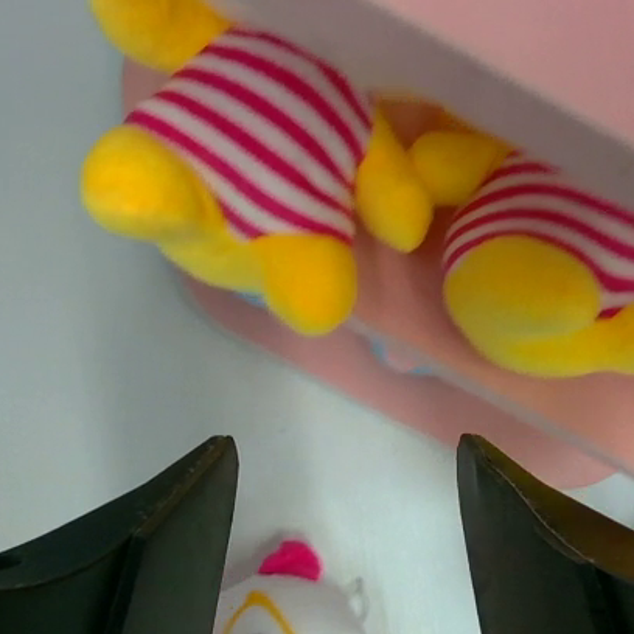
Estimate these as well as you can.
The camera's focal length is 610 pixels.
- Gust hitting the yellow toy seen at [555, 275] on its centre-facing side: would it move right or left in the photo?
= right
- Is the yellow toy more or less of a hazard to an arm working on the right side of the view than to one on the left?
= more
